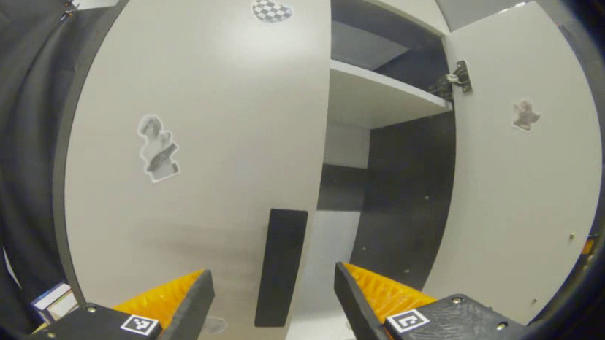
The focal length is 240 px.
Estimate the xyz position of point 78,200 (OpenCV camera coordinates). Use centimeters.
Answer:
(-21.0, 3.9, 14.4)

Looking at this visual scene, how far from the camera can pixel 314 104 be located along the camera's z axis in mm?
219

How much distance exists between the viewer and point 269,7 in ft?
0.659

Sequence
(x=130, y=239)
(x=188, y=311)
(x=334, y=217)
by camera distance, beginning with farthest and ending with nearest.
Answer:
(x=334, y=217) → (x=130, y=239) → (x=188, y=311)

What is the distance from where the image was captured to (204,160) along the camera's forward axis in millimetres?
187

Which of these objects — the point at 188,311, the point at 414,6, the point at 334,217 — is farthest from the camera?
the point at 334,217

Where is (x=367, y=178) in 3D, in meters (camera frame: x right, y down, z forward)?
(0.161, 0.025, 0.558)

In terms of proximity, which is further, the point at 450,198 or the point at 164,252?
the point at 450,198

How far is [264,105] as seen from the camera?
0.203 metres

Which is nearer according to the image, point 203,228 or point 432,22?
point 203,228

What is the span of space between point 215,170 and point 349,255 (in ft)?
1.662

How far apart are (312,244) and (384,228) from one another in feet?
0.579

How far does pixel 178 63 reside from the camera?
17.3cm

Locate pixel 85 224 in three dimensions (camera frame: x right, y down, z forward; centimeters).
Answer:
(-20.6, 6.7, 14.6)

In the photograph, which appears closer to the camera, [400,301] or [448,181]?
[400,301]

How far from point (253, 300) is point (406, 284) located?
0.316 meters

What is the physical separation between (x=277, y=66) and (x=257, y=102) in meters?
0.048

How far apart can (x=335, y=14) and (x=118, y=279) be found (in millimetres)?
508

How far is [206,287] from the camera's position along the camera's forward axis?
4.99 inches

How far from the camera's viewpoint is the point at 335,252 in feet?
1.839

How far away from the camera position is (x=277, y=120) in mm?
207

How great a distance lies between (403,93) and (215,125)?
266 mm

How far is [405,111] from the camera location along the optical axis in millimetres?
384
